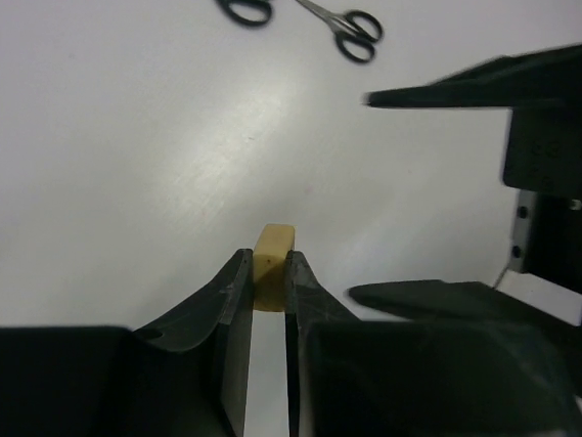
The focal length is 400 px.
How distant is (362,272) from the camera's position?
439 millimetres

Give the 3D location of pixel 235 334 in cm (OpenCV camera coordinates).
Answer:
(-1.3, 2.7, 9.5)

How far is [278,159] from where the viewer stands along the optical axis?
1.354ft

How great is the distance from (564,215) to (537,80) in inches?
3.04

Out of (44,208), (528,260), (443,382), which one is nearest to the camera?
(443,382)

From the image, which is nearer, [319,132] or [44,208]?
[44,208]

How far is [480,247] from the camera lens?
1.616ft

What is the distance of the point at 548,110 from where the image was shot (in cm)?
17.0

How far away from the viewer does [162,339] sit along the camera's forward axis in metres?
0.069

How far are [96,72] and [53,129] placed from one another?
6.5 centimetres

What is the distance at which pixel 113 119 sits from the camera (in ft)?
1.187

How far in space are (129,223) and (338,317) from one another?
322 millimetres

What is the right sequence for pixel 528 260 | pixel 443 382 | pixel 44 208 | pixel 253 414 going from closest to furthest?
pixel 443 382
pixel 528 260
pixel 44 208
pixel 253 414

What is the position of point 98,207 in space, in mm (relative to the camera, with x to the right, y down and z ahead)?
(-173, -10, 355)

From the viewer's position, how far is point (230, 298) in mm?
98

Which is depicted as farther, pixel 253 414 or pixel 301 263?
pixel 253 414

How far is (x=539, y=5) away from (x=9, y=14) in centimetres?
62.9

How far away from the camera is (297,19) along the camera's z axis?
0.425 metres

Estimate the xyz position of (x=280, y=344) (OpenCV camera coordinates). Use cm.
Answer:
(-1.1, 12.8, 40.6)

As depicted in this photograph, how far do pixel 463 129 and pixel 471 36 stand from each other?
0.122 m

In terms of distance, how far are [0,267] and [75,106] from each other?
0.498 ft

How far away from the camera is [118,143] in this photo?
36.2 centimetres

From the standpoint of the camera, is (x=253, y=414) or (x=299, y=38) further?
(x=299, y=38)
